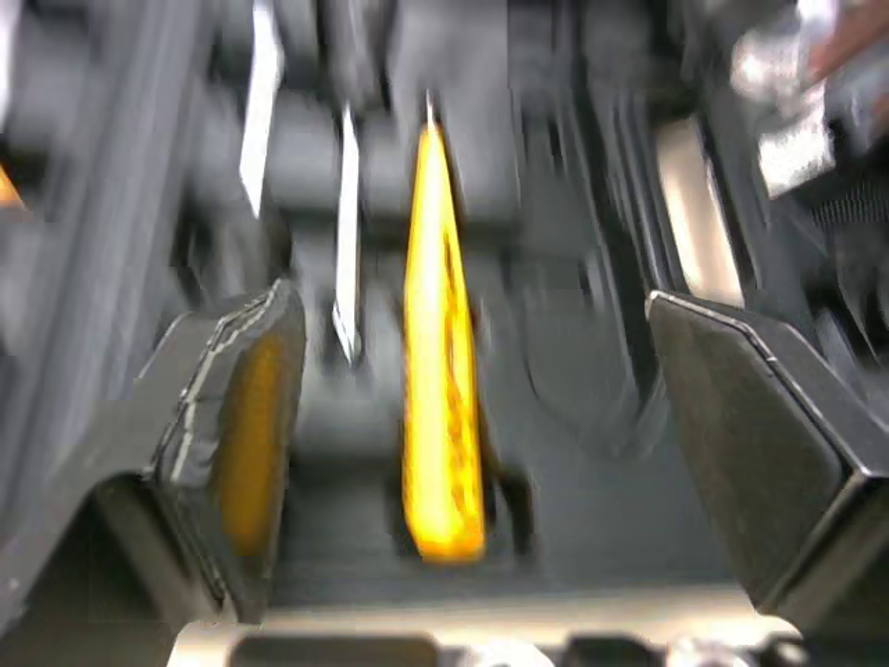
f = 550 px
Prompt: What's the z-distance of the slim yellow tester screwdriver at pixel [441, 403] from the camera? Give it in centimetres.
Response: 12.9

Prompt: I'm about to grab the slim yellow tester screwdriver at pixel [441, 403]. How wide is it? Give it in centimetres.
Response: 1.8

